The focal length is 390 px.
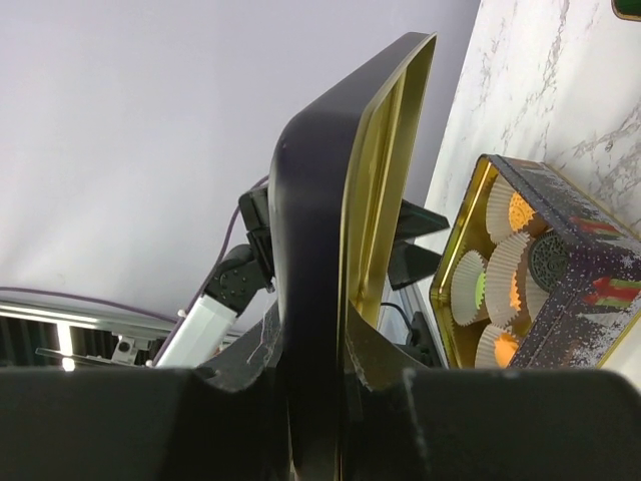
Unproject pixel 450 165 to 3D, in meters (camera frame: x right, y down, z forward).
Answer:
(0.198, -0.113, 0.587)

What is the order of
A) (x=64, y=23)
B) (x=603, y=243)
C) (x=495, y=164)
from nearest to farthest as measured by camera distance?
(x=603, y=243), (x=495, y=164), (x=64, y=23)

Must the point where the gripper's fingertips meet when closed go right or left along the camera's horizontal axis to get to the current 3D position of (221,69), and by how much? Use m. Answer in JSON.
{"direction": "left", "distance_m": 0.166}

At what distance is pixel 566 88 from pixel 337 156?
0.349 meters

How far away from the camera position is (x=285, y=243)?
2.72 inches

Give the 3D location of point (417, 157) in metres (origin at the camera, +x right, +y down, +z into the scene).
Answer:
(0.184, -0.156, 0.731)

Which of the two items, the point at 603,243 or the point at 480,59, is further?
the point at 480,59

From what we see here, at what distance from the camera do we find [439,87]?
2.214 ft

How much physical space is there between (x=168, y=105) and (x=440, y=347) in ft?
2.391

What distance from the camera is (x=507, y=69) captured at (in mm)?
444

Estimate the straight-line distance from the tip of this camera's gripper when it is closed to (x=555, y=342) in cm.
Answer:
17.7

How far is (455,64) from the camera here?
25.82 inches

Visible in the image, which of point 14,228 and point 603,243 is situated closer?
point 603,243

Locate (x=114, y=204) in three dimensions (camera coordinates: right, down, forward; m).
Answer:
(-0.415, -0.074, 0.791)

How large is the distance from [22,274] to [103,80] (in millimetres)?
496

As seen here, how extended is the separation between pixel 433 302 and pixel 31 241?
0.851 meters

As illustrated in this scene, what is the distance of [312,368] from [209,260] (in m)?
0.796

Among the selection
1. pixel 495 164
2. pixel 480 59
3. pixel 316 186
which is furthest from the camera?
pixel 480 59

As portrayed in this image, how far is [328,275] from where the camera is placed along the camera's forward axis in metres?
0.071

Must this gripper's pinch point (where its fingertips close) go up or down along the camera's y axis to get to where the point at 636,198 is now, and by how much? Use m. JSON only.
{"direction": "up", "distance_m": 0.047}

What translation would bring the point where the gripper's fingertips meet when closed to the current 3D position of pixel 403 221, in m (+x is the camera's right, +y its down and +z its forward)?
(0.090, -0.041, 0.258)

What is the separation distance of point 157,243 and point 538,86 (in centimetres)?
73.2

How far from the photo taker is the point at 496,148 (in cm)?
44.3

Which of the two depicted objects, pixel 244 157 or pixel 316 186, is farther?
pixel 244 157

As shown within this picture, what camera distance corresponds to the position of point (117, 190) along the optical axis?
777 mm

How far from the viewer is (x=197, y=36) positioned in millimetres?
652

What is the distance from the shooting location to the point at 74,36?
65.7cm
